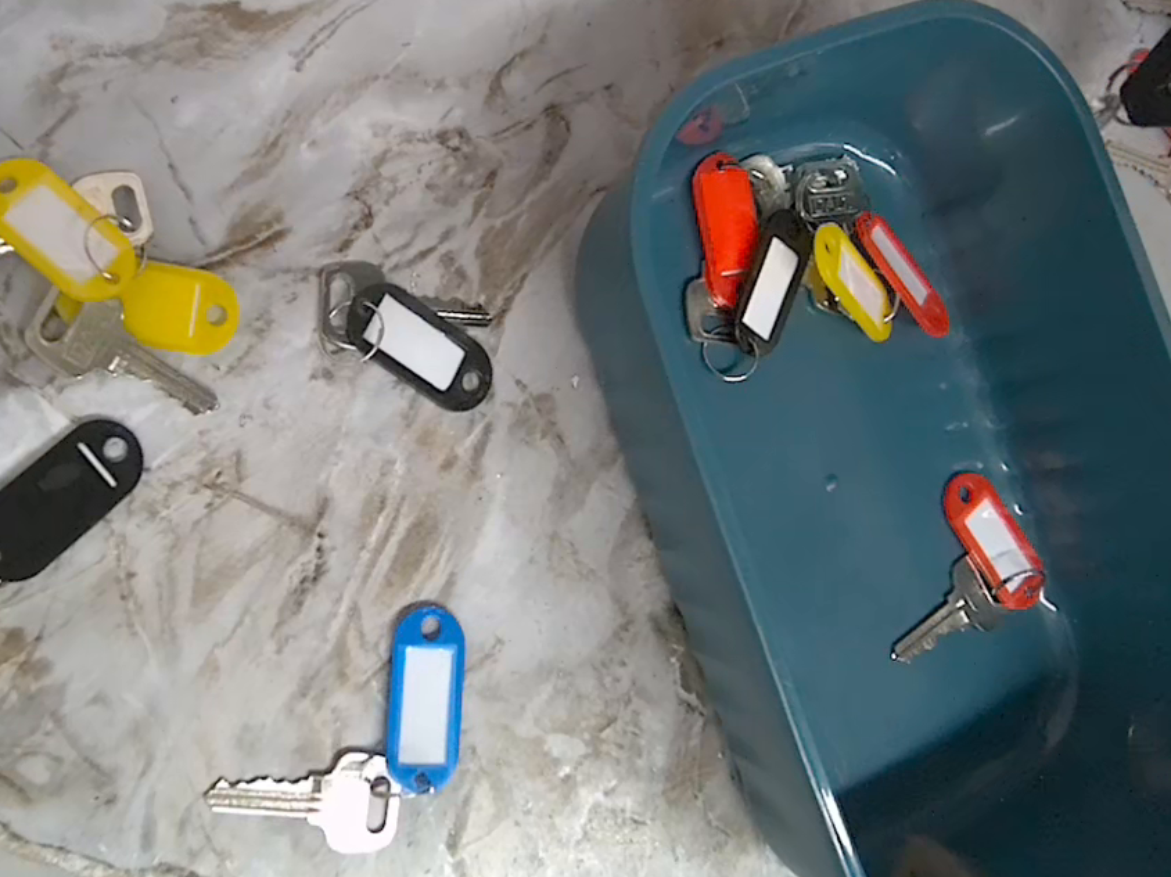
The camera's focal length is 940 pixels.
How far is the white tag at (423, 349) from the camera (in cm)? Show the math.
Real size: about 3.1 cm
Endpoints: (371, 314), (458, 372)
Apparent size = sqrt((458 - 371)^2 + (372 - 314)^2) = 105 px
Distance = focal length * real size / apparent size = 940 * 3.1 / 105 = 27.8 cm
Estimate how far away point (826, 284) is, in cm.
31.1
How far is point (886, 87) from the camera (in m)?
0.305
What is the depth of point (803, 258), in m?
0.311
